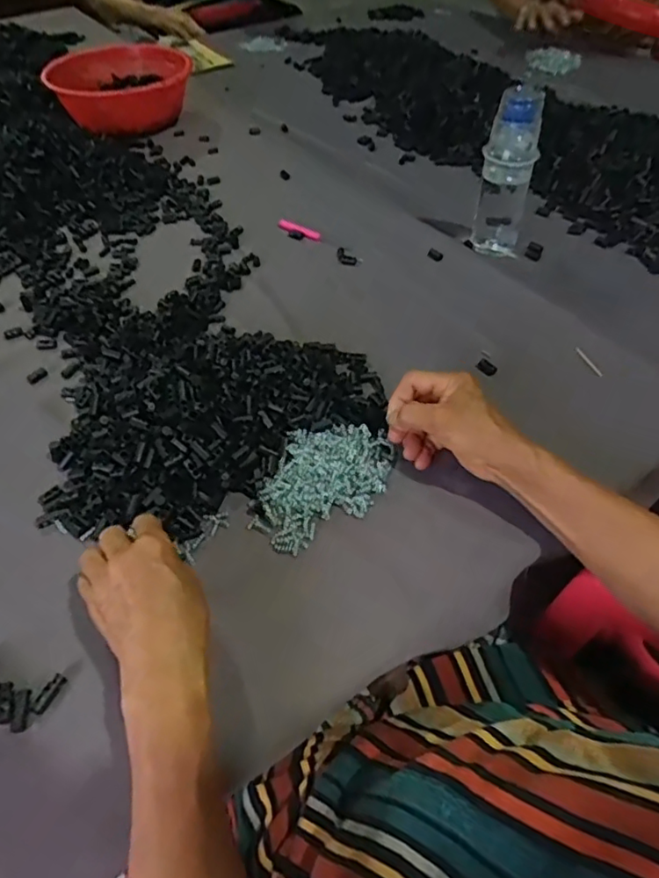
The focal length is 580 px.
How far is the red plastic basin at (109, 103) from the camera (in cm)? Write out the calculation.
Edge pixels: (41, 80), (191, 71)
Physical span ≈ 25.1 cm
Span in pixels = √((191 - 41)² + (80 - 71)²) = 150 px
Depth = focal length × physical span / span in pixels = 580 × 25.1 / 150 = 97.1 cm
